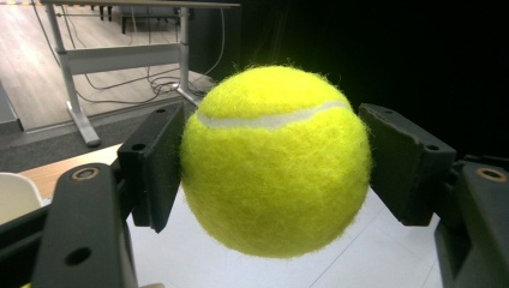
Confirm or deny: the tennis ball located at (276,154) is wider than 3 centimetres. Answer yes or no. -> yes
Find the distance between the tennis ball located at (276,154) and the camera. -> 5.8 centimetres
